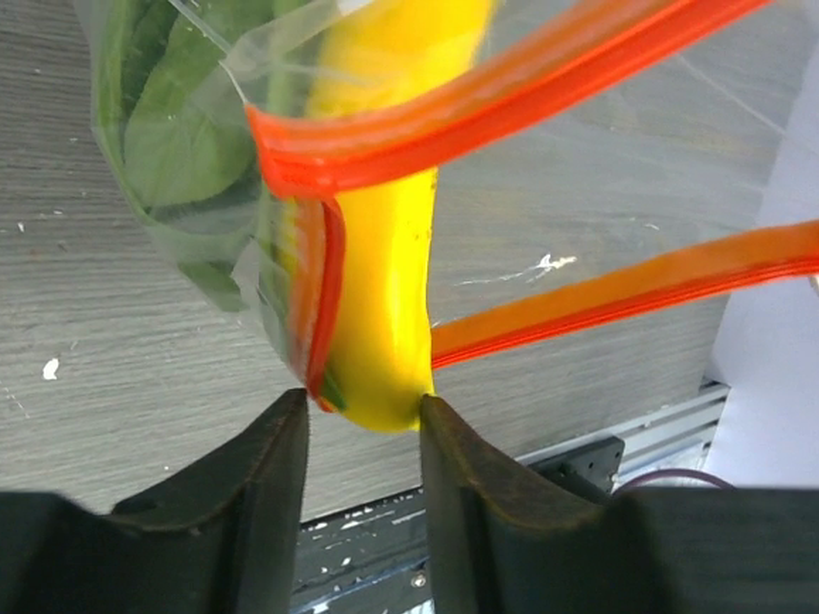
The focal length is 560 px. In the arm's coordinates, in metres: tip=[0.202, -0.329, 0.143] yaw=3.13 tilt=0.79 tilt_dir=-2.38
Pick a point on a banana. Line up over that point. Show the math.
Banana: pixel (386, 251)
Where the gripper would land: (361, 405)
Error right in the image ≈ -0.004 m
Error up in the image ≈ 0.045 m
Image right, in the arm's axes = (cos(yaw), sin(yaw)) = (cos(3.13), sin(3.13)) = (-1.000, 0.012)
Image up, in the arm's axes = (-sin(yaw), cos(yaw)) = (-0.012, -1.000)
Move = error right · image right + error up · image up = -0.004 · (-1.000, 0.012) + 0.045 · (-0.012, -1.000) = (0.003, -0.045) m
Goal = tip + move = (0.202, -0.329) + (0.003, -0.045) = (0.205, -0.374) m
Length of the move = √(0.003² + (-0.045)²) = 0.045 m
Lined up to begin with (within 0.02 m)? 0.045 ≥ 0.02, so no
